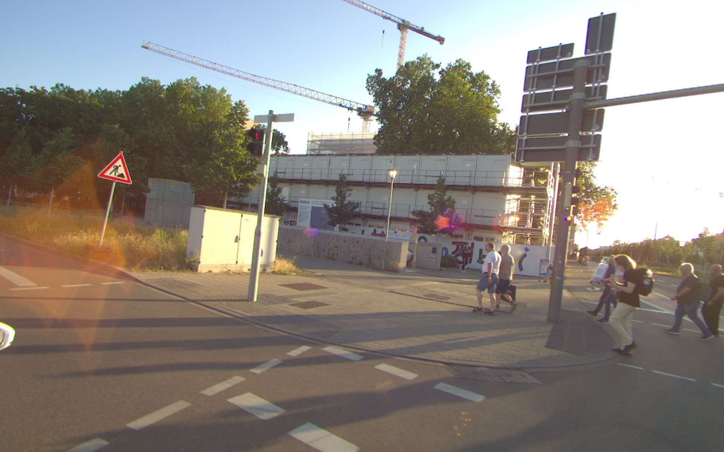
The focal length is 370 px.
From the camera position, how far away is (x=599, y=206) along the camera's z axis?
158 feet

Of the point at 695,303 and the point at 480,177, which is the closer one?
the point at 695,303

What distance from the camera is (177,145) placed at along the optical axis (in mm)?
65892

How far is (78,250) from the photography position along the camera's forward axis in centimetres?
1052

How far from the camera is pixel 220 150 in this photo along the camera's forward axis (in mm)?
14263

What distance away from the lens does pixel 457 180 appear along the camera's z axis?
99.0ft

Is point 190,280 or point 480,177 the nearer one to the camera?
point 190,280

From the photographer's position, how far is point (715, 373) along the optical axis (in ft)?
19.8

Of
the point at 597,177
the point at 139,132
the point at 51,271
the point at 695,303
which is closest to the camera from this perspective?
the point at 51,271

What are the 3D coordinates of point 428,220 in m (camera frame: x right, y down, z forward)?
(4.75, -1.11, 27.01)

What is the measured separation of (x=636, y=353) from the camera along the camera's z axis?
6.34m

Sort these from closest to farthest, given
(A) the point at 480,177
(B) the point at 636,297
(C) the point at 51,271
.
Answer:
(B) the point at 636,297 < (C) the point at 51,271 < (A) the point at 480,177

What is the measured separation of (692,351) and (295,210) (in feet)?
115

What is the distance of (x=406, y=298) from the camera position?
10.5 metres

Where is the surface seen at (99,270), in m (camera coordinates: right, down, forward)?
(-6.28, 0.79, 8.85)

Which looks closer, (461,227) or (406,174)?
(461,227)

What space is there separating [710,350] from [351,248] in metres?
14.1

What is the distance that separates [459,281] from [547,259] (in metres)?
9.98

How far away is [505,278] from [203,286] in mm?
7397

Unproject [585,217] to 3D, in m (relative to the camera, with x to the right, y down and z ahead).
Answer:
(29.39, -2.31, 49.19)

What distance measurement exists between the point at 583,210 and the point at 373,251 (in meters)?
42.7

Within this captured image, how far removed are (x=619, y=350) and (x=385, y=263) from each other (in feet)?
39.5

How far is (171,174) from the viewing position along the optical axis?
6177cm
